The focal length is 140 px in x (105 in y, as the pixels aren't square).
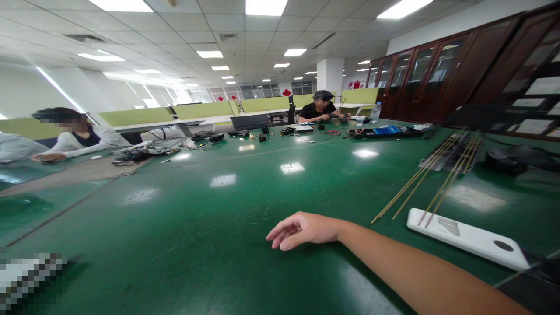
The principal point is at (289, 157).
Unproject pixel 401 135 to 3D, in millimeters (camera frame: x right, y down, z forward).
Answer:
(732, -195, 892)

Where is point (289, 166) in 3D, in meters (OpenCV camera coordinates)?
(-0.005, 0.054, 0.628)

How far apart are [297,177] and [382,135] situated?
76.2 cm

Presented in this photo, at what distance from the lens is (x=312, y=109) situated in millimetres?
1673

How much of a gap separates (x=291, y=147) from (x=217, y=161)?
0.456m

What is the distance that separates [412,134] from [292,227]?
1064mm

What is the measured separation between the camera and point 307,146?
88.2 centimetres

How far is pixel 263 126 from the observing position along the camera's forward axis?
1.262 m

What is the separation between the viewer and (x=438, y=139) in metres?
0.812

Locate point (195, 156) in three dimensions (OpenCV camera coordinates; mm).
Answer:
(-631, -16, 900)

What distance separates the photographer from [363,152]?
2.363 ft

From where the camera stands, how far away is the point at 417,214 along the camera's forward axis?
12.45 inches

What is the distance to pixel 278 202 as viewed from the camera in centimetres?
42.3

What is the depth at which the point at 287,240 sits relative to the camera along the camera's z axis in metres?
0.243

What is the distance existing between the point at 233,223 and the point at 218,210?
84 mm

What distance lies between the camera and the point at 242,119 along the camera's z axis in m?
1.656
